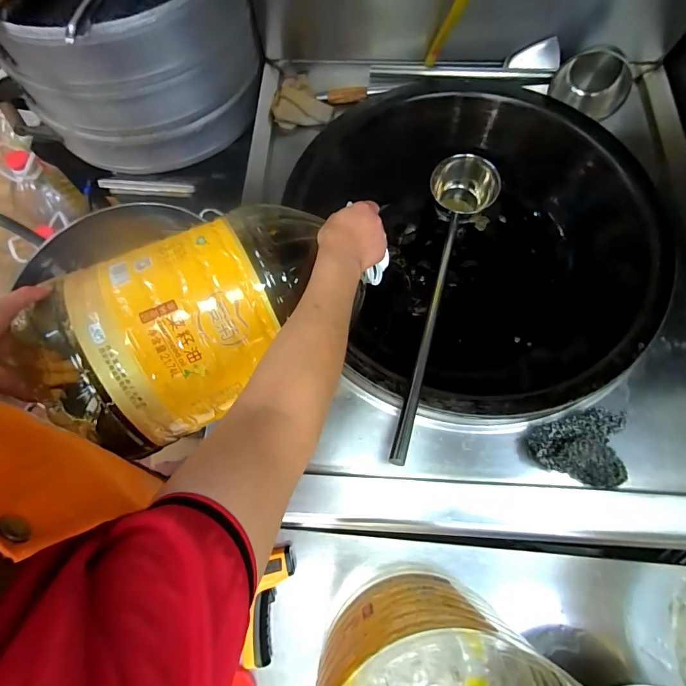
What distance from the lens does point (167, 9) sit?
2.130ft

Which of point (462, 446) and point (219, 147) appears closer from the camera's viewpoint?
point (462, 446)

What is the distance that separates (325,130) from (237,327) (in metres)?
0.583

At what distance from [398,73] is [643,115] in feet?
1.912

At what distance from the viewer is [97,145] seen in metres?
0.839

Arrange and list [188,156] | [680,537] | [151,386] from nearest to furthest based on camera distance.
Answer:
[151,386] → [680,537] → [188,156]

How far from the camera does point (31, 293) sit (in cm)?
43.2

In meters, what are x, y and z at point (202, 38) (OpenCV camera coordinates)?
(-0.263, -0.569, 0.724)

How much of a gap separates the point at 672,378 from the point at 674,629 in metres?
0.401

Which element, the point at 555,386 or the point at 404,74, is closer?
the point at 555,386

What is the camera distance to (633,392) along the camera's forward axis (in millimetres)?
705

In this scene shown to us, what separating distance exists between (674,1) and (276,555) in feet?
4.047

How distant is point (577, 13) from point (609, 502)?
95.7 centimetres

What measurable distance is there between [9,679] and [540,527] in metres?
0.648

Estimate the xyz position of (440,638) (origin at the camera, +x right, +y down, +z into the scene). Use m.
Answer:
(0.139, 0.422, 0.552)

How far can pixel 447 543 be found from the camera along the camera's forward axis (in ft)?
2.017

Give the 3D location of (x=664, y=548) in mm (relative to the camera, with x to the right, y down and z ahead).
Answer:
(482, 308, 581)

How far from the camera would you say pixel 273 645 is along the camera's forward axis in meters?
0.572

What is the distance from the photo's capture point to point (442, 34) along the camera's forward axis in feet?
2.609

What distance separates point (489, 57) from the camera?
912 millimetres

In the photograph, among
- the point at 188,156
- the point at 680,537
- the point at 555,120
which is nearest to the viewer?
the point at 680,537

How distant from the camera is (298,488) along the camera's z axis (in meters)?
0.619

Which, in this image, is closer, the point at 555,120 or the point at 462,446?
the point at 462,446
